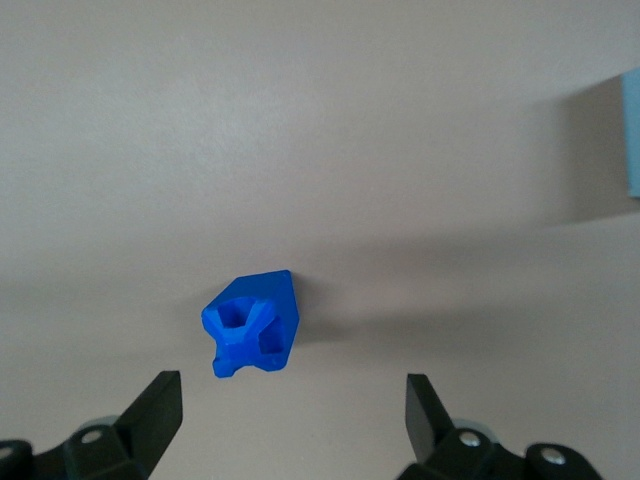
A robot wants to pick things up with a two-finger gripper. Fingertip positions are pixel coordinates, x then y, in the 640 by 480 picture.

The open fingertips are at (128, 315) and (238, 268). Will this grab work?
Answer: No

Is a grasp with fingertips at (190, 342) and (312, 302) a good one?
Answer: Yes

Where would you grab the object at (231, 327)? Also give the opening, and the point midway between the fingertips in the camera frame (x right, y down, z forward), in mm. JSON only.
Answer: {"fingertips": [[200, 333], [301, 318]], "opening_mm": 70, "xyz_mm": [-50, 57, 257]}

